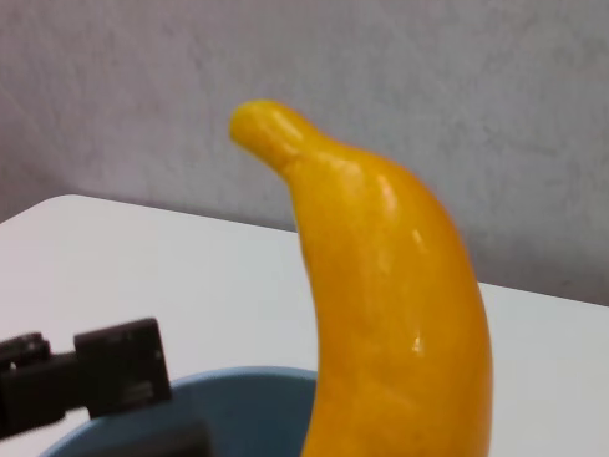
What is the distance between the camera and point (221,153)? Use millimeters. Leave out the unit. 710
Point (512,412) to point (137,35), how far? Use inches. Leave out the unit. 18.5
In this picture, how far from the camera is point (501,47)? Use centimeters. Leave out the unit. 50.9
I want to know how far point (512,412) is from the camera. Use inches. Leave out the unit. 17.2
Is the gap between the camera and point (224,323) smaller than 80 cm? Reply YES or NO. YES.
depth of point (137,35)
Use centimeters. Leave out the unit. 69.4
